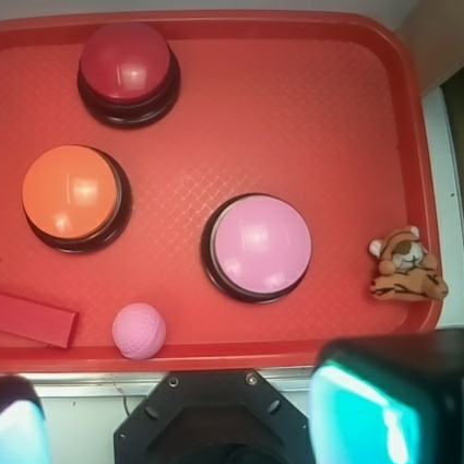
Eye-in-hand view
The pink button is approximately 0.074 meters in width.
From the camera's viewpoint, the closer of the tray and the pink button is the pink button.
